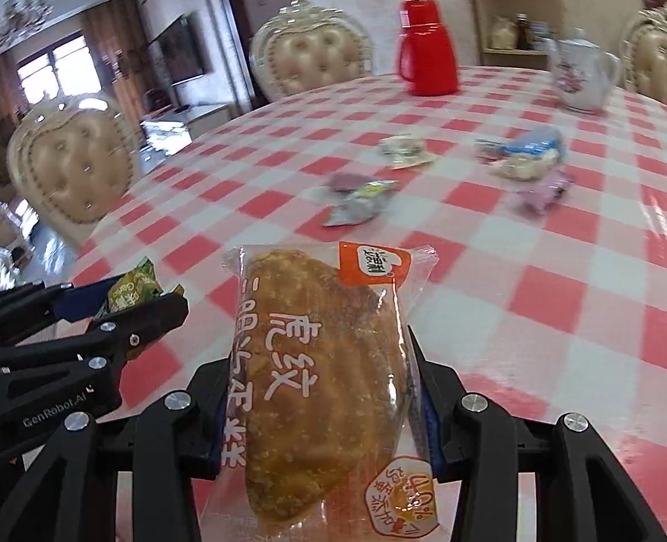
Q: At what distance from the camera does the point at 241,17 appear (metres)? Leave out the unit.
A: 2.163
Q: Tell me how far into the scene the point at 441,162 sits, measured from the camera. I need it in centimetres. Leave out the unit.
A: 42.9
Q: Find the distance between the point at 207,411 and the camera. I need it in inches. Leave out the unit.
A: 3.1
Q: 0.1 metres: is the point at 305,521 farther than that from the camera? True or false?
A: false
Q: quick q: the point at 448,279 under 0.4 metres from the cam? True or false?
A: true
